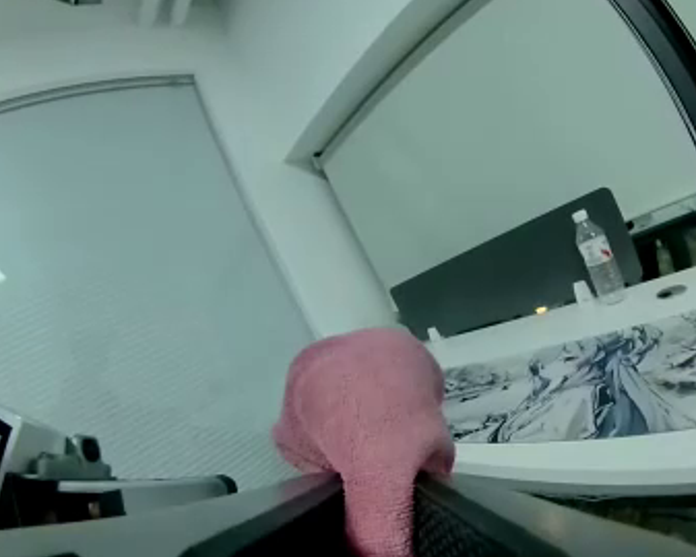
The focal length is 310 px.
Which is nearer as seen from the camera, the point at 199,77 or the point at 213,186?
the point at 213,186

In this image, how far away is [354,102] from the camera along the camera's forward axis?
124.4 centimetres

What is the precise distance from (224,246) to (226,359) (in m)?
0.446

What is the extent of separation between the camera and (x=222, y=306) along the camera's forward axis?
3.713 feet

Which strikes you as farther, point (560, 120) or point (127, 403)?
point (127, 403)

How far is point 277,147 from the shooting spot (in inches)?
58.97

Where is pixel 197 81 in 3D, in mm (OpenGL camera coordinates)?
(-761, 990, -1395)

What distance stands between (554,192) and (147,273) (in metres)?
1.368

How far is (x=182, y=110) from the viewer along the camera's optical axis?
4.373 feet

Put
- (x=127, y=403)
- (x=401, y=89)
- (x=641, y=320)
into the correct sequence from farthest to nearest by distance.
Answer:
(x=401, y=89)
(x=127, y=403)
(x=641, y=320)

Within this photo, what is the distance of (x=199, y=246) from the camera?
1168 millimetres

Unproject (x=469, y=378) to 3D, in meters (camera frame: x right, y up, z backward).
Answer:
(0.270, -0.222, -0.637)

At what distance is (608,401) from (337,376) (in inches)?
16.53

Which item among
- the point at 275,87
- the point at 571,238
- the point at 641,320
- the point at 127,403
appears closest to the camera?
the point at 641,320

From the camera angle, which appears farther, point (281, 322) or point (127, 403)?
point (281, 322)

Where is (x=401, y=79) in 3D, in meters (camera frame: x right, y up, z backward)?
(0.189, 0.767, -1.094)

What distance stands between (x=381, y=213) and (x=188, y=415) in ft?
3.548

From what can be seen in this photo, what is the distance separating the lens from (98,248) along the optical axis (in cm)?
95.9

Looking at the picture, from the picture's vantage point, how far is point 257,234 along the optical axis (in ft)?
4.325

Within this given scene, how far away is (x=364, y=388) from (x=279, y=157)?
154.4 centimetres

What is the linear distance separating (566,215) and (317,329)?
97.4 cm

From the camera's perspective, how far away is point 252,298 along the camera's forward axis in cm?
120.7

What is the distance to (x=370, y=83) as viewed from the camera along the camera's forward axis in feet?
3.809
